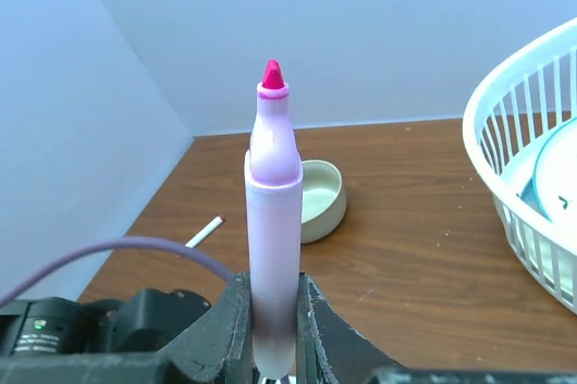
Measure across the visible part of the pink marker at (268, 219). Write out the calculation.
Actual size ≈ 1.4 cm
Endpoints: (247, 219), (301, 219)
Apparent size = 301 − 247 = 54 px
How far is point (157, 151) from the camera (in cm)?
101.8
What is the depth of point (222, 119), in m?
1.002
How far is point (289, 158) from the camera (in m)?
0.100
